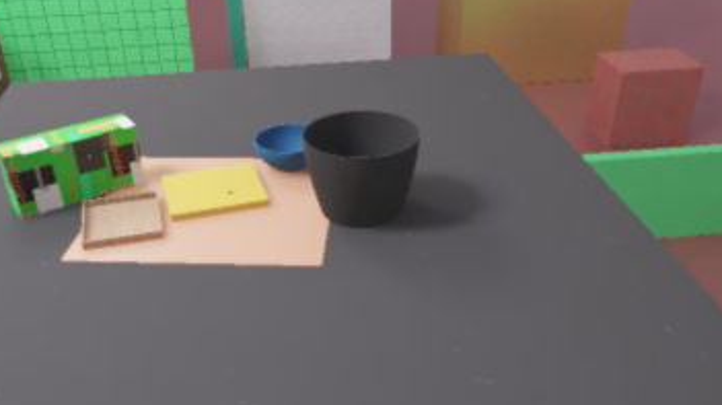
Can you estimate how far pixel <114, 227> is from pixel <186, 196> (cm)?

8.4

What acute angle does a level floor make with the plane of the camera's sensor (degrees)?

61

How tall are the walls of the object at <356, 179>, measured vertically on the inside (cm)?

8.3

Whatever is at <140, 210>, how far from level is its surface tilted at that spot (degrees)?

1

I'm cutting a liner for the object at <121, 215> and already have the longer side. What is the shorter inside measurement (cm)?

7.5

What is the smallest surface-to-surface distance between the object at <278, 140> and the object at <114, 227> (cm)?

12.3

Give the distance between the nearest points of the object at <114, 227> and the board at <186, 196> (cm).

0.8

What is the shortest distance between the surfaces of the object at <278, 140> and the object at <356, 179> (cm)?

4.2

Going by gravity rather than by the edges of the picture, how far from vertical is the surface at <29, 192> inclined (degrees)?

0

